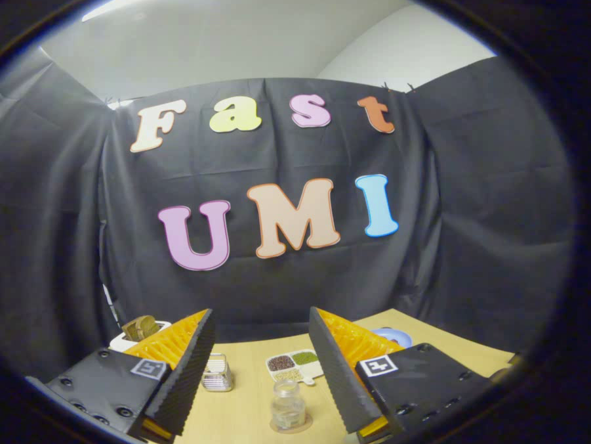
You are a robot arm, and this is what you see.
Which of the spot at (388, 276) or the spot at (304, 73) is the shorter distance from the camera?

The spot at (388, 276).

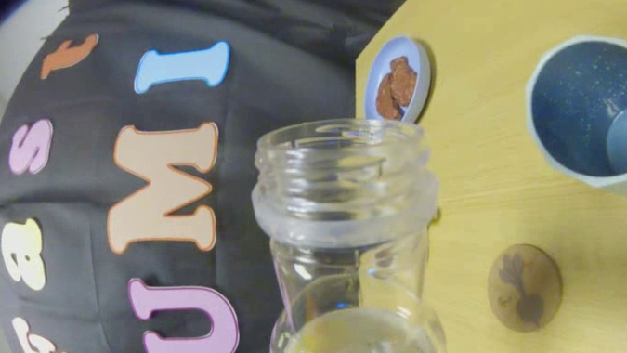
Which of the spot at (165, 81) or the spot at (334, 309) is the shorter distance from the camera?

The spot at (334, 309).

